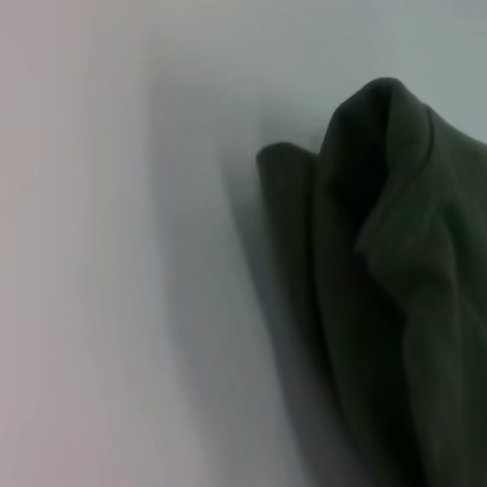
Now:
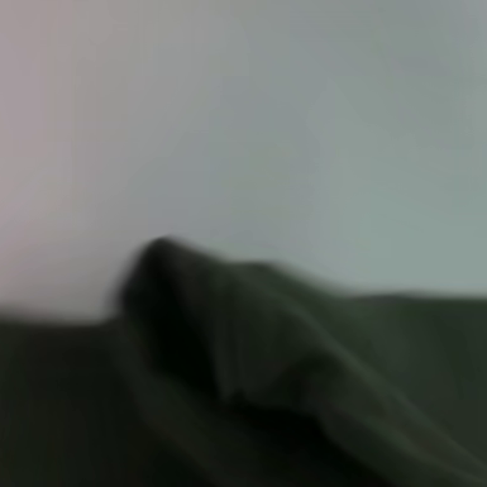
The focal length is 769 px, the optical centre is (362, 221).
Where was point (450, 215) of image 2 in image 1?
out of view
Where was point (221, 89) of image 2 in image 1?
out of view
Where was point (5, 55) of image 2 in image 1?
out of view
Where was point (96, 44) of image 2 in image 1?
out of view
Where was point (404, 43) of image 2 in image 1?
out of view
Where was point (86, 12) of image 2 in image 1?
out of view
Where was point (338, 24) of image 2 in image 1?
out of view
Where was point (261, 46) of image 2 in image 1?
out of view
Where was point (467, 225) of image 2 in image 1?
out of view
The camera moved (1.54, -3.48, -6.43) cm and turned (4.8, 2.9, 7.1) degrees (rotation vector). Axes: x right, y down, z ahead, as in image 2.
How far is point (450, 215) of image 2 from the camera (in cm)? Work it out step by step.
In image 1: out of view, so can't triangulate
Estimated depth ≈ 42.7 cm
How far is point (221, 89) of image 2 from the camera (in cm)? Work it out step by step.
In image 1: out of view, so can't triangulate
Estimated depth ≈ 37.1 cm
